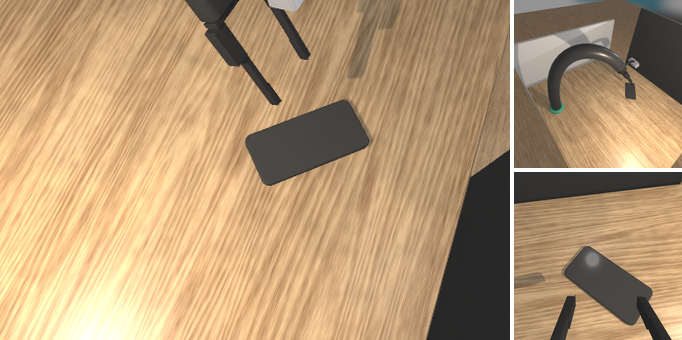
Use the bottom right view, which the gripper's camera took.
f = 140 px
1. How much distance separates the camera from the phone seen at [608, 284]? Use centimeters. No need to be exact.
26 centimeters
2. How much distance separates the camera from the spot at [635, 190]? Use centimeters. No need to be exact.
36 centimeters
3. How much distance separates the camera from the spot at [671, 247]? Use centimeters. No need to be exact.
30 centimeters
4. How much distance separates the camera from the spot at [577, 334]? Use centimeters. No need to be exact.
24 centimeters
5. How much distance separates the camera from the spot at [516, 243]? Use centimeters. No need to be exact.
31 centimeters
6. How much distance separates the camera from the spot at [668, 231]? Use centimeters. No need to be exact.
31 centimeters
